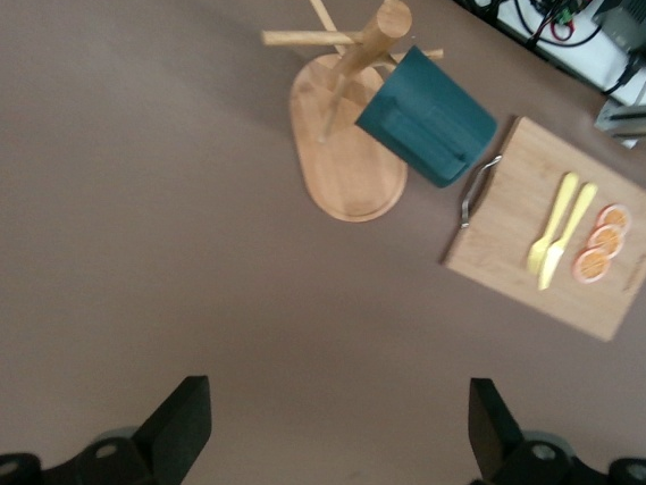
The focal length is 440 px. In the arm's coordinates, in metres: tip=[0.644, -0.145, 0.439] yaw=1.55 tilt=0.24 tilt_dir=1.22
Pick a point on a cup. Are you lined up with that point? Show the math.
Cup: pixel (428, 119)
Going straight down, the gripper lands at: (283, 232)
Offset right in the image ≈ 0.104 m
Offset up in the image ≈ 0.121 m
Image right, in the arm's axes = (cos(yaw), sin(yaw)) = (cos(1.55), sin(1.55)) = (0.021, 1.000)
Image up, in the arm's axes = (-sin(yaw), cos(yaw)) = (-1.000, 0.021)
Move = offset right × image right + offset up × image up = 0.104 × (0.021, 1.000) + 0.121 × (-1.000, 0.021) = (-0.119, 0.107) m
Target = tip + move = (0.644, -0.145) + (-0.119, 0.107) = (0.525, -0.038) m
Length of the move = √((-0.119)² + 0.107²) = 0.160 m
Lined up (within 0.02 m)? 0.160 ≥ 0.02, so no
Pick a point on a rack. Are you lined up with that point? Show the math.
Rack: pixel (341, 169)
Going straight down, the gripper lands at: (283, 232)
Offset right in the image ≈ 0.078 m
Offset up in the image ≈ 0.082 m
Image right, in the arm's axes = (cos(yaw), sin(yaw)) = (cos(1.55), sin(1.55)) = (0.021, 1.000)
Image up, in the arm's axes = (-sin(yaw), cos(yaw)) = (-1.000, 0.021)
Move = offset right × image right + offset up × image up = 0.078 × (0.021, 1.000) + 0.082 × (-1.000, 0.021) = (-0.080, 0.080) m
Target = tip + move = (0.644, -0.145) + (-0.080, 0.080) = (0.564, -0.065) m
Length of the move = √((-0.080)² + 0.080²) = 0.113 m
Lined up (within 0.02 m)? 0.113 ≥ 0.02, so no
